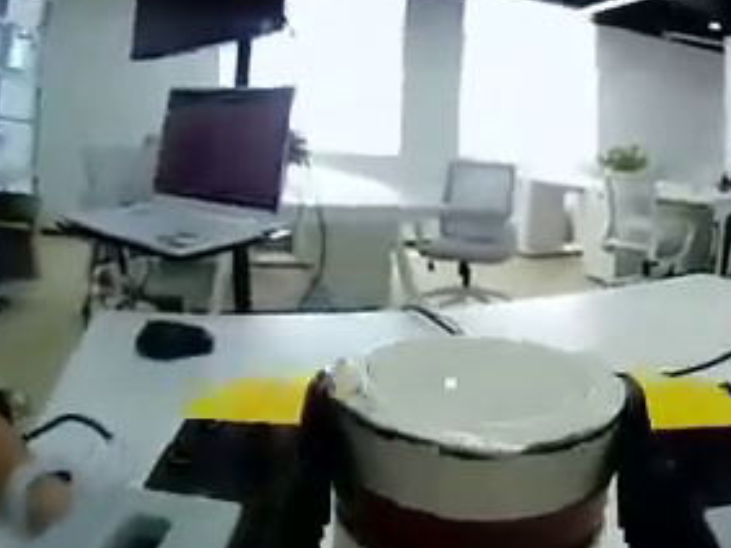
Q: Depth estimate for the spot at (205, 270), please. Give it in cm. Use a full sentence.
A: Along the camera's viewing axis, the spot at (205, 270) is 223.5 centimeters out.
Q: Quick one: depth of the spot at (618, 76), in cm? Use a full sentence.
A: Along the camera's viewing axis, the spot at (618, 76) is 482.4 centimeters out.
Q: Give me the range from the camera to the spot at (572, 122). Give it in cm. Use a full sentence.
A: The range from the camera to the spot at (572, 122) is 500.2 centimeters.
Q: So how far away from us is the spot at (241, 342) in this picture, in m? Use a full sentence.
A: The camera is separated from the spot at (241, 342) by 0.713 meters.
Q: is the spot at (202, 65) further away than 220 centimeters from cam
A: Yes
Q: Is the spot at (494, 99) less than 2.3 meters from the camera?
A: No
